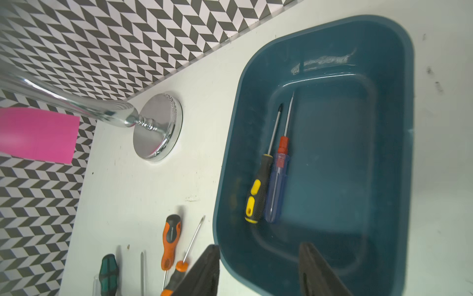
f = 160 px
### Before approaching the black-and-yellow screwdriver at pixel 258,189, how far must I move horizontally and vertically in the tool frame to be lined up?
1.0 cm to the right, 4.2 cm down

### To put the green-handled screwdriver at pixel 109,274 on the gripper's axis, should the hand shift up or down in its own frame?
down

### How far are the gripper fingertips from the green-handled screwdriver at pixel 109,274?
40.0 cm

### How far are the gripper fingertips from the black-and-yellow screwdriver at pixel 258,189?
11.2 cm

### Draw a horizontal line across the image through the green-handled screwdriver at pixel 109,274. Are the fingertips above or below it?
above

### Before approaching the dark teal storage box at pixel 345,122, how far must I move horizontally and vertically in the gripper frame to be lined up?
11.2 cm to the right, 3.1 cm up

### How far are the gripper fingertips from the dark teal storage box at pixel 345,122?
17.3 cm

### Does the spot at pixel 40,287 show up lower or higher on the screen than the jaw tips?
lower

